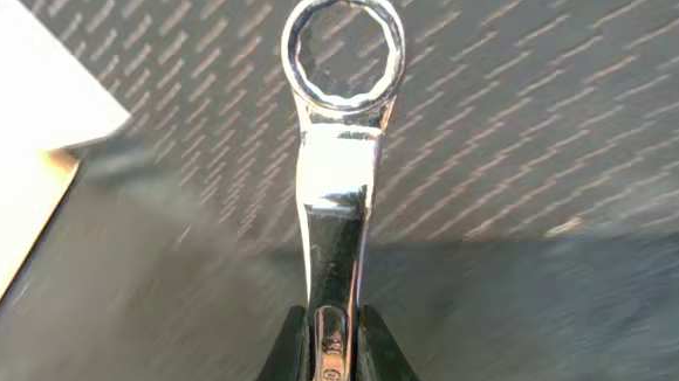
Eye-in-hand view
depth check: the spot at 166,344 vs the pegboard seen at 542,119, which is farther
The spot at 166,344.
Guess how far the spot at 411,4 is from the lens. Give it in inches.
6.2 inches.
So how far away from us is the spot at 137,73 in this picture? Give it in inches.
8.3 inches.
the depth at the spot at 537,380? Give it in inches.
8.8 inches.
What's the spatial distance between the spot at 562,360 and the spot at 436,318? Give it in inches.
3.0 inches.
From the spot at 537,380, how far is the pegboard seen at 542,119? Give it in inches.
5.9 inches.
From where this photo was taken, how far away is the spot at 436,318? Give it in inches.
10.4 inches.
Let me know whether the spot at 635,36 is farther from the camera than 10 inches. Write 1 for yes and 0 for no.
0
